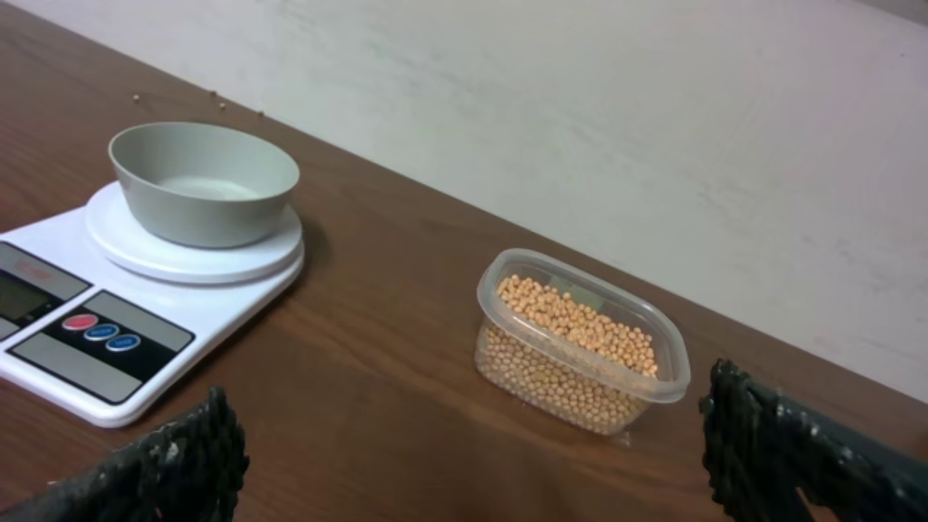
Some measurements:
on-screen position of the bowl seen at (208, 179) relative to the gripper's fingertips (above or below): above
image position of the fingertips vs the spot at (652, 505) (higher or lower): higher
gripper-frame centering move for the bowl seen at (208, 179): left by 20.5 cm, then down by 2.7 cm
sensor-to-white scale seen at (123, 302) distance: 27.8 cm
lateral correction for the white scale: left
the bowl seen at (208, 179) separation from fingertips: 36.1 cm
